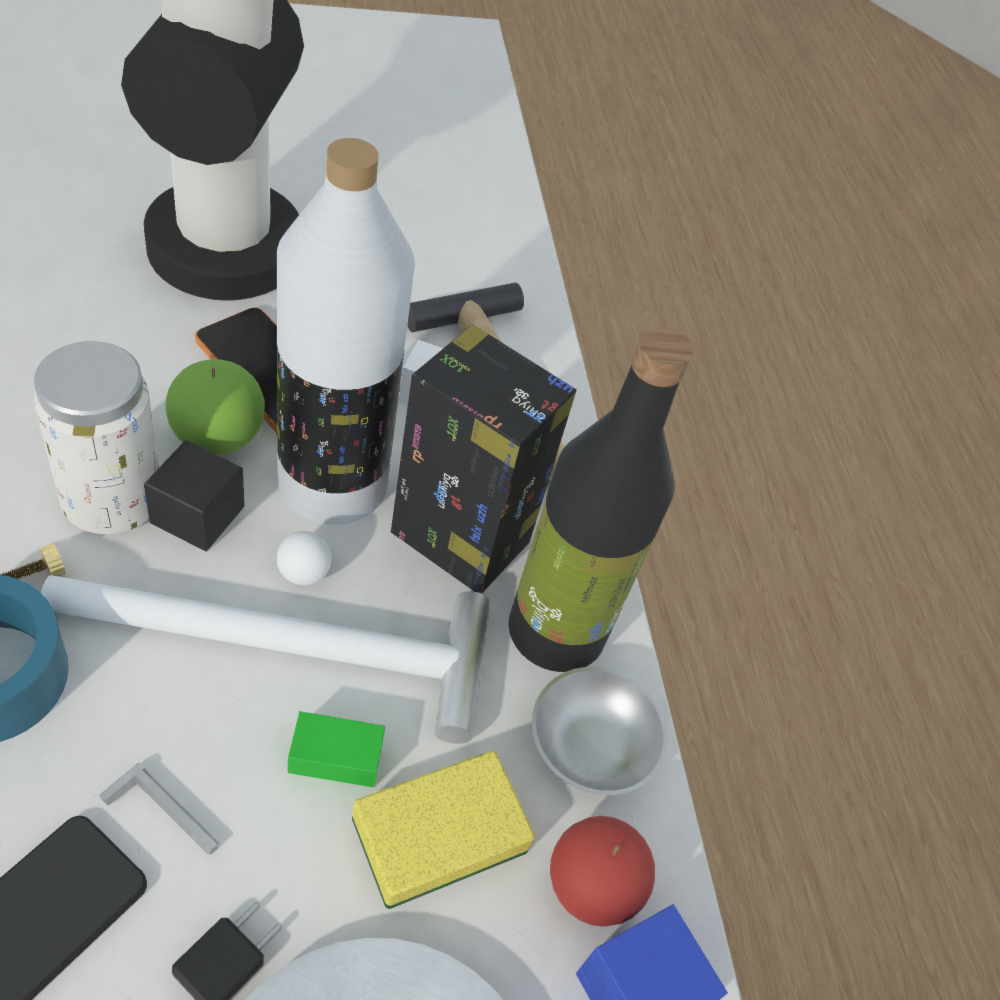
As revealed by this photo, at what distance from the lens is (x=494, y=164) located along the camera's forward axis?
118.2 centimetres

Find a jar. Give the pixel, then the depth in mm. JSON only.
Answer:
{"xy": [97, 434], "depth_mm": 733}

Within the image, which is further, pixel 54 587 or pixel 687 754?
pixel 687 754

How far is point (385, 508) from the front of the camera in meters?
0.881

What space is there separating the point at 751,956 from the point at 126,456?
1252mm

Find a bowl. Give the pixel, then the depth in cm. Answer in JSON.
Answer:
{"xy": [599, 731], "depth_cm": 78.6}

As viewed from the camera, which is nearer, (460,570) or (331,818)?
(331,818)

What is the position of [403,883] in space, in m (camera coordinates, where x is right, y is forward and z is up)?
(-0.059, 0.674, -0.235)

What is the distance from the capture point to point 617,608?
2.506 ft

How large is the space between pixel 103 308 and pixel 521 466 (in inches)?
17.82

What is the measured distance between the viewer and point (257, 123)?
2.793ft

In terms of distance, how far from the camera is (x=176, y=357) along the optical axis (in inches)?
37.14

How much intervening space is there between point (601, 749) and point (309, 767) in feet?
0.670

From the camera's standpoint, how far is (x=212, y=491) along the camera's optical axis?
0.802m

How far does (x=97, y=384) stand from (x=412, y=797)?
13.51 inches

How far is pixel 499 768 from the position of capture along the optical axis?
730 millimetres

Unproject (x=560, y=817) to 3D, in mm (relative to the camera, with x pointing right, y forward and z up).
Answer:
(41, 746, -215)

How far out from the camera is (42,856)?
2.199ft

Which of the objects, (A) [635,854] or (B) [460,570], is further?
(B) [460,570]
